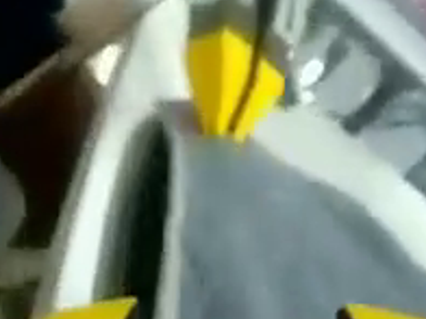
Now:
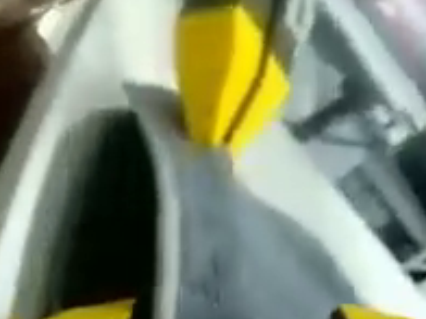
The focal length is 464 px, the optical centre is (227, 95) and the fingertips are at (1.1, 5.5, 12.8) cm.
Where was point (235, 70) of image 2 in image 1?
[228, 82]
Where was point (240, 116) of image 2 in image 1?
[236, 118]
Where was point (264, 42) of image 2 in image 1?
[253, 52]
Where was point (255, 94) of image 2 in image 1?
[248, 98]
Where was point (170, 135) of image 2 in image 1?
[192, 144]
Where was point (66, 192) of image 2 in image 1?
[125, 200]
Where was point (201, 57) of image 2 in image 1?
[204, 75]
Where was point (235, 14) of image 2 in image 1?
[223, 35]
